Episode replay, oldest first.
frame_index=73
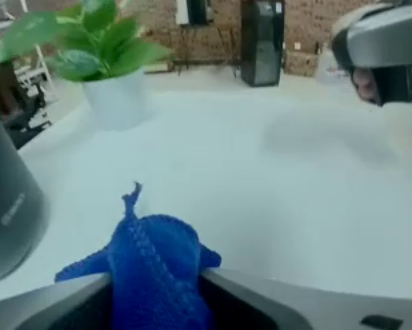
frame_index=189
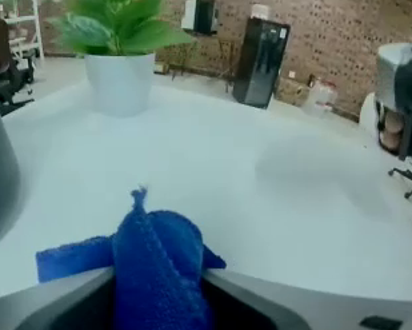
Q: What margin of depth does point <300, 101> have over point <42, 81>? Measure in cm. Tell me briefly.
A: By about 114.5 centimetres.
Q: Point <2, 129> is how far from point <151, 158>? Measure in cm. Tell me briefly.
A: Best guess: 13.9 centimetres.
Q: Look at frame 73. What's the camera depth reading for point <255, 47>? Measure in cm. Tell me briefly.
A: Looks like 243.4 centimetres.
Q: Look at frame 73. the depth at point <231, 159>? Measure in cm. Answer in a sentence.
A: The camera is 23.7 centimetres from point <231, 159>.
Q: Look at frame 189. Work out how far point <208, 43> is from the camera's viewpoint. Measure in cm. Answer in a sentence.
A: The camera is 335.2 centimetres from point <208, 43>.
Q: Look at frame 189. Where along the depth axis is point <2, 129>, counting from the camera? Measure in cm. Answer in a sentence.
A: I'd say 9.1 centimetres.
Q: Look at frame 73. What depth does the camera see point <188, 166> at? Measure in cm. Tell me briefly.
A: 22.7 centimetres.
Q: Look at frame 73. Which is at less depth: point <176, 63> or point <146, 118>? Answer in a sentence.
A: The nearer one is point <146, 118>.
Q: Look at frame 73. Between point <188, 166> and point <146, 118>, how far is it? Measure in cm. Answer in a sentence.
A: I'd say 14.4 centimetres.
